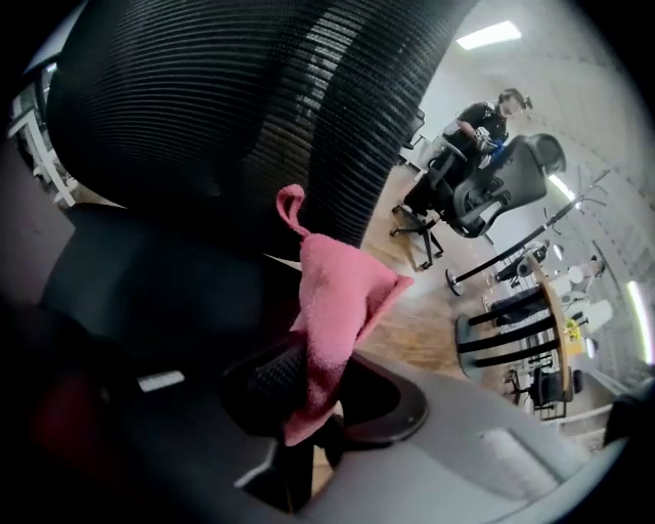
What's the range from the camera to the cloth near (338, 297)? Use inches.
3.8 inches
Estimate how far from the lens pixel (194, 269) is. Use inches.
4.7 inches
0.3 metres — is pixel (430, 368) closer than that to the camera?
no
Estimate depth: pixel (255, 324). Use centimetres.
11.8 centimetres
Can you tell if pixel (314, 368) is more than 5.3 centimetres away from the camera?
yes
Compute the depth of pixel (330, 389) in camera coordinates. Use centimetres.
7.9 centimetres
